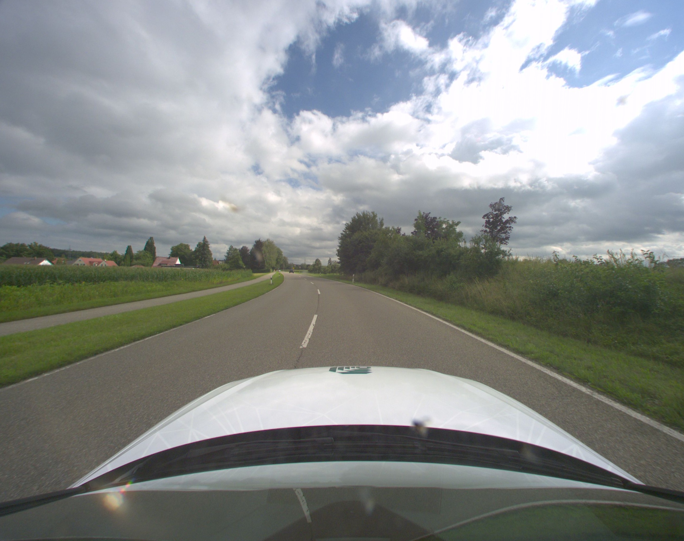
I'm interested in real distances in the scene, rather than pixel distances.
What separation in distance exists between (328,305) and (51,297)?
12346 millimetres

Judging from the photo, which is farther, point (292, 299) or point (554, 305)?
point (292, 299)

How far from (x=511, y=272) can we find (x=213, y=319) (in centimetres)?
1212

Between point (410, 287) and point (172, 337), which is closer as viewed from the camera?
point (172, 337)

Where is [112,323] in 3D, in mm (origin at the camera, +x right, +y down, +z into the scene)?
(-7353, 1685, 8037)

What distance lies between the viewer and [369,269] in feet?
109

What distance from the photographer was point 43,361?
14.7ft

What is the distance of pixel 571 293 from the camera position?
7326mm

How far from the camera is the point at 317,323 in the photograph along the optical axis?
296 inches

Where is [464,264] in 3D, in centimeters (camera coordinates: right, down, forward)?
(686, -24, 1488)

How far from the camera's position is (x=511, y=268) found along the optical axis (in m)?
12.2

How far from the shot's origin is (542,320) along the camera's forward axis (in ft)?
23.0

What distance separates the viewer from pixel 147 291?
1709cm

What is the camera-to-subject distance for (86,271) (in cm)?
2930

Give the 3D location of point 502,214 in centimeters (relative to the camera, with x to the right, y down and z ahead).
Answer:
(1170, -400, 1920)

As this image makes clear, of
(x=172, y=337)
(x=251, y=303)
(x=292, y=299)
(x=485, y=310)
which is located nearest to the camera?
(x=172, y=337)

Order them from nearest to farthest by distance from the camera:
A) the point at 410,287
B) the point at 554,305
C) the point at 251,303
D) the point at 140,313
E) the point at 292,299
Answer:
the point at 554,305
the point at 140,313
the point at 251,303
the point at 292,299
the point at 410,287

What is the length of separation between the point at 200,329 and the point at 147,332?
3.76 ft

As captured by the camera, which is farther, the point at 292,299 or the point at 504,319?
the point at 292,299

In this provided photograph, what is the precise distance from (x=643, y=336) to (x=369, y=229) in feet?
117

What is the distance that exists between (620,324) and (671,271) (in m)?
2.96

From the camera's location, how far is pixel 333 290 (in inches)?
771

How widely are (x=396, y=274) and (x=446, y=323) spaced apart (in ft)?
50.0
